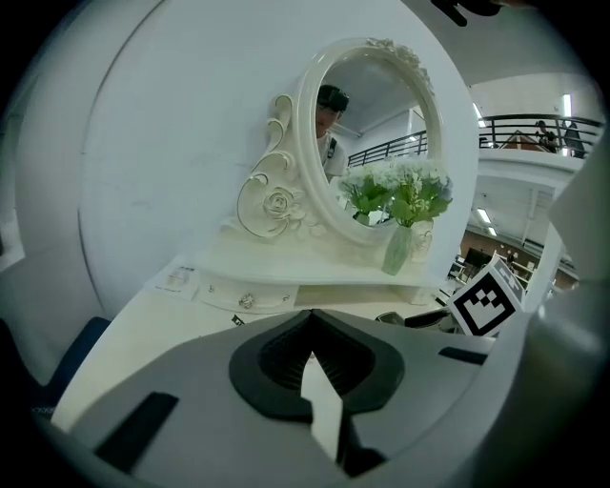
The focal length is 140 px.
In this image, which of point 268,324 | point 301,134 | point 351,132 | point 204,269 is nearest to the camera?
point 268,324

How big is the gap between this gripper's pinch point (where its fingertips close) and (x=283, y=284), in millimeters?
113

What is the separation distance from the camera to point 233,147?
10.87 inches

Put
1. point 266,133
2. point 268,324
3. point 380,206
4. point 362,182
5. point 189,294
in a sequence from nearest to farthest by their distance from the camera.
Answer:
point 268,324 < point 189,294 < point 266,133 < point 362,182 < point 380,206

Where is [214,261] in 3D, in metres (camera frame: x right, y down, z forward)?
(-0.140, 0.030, 0.199)

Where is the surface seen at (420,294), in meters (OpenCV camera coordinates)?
(0.364, 0.168, 0.372)

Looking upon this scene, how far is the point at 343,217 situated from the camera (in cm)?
33.3

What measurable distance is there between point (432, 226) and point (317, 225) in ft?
1.54

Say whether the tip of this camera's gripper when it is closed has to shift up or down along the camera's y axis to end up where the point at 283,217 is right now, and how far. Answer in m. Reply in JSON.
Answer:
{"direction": "up", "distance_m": 0.105}

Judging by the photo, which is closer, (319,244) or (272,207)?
(272,207)

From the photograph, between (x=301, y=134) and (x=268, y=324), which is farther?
(x=301, y=134)

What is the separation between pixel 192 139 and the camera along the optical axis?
24.2cm

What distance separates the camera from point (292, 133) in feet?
0.83

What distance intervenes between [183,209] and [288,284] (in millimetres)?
314

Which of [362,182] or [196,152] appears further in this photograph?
[362,182]

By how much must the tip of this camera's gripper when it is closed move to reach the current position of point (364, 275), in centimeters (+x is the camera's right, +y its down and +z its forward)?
(11.9, 2.0, 18.6)

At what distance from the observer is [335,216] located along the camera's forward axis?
0.33 m

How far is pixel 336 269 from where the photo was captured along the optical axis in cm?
29.7

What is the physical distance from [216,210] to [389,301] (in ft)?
1.76

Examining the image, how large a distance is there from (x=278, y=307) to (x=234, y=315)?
3.06 inches

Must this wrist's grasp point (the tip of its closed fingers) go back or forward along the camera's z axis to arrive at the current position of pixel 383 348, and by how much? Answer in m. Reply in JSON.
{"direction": "back", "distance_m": 0.055}

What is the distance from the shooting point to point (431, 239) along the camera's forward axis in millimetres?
461

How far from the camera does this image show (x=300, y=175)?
28.8 cm

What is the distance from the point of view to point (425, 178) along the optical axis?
0.722 feet

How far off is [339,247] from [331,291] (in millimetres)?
119

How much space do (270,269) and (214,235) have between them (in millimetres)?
204

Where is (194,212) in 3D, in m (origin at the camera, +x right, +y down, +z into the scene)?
(-0.270, -0.073, 0.295)
